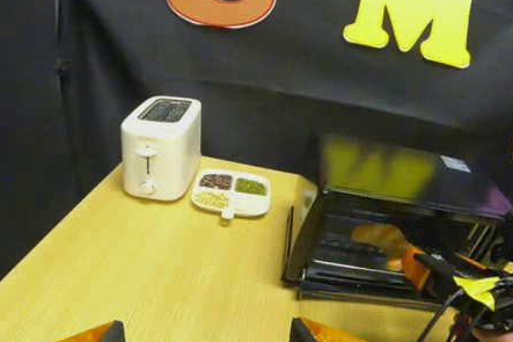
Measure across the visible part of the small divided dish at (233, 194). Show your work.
True span ≈ 14.5 cm
Edge pixels: (191, 190), (268, 199)
Span in the image = √((268 − 191)² + (199 − 190)²) = 78 px
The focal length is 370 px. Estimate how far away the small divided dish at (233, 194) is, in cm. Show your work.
Depth = focal length × true span ÷ span in the image = 370 × 14.5 ÷ 78 = 68.8 cm
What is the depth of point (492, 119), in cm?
75.1
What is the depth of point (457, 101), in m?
0.759
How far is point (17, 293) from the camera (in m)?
0.425
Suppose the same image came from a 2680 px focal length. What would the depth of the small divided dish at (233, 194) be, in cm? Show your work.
Depth = focal length × true span ÷ span in the image = 2680 × 14.5 ÷ 78 = 498.2 cm
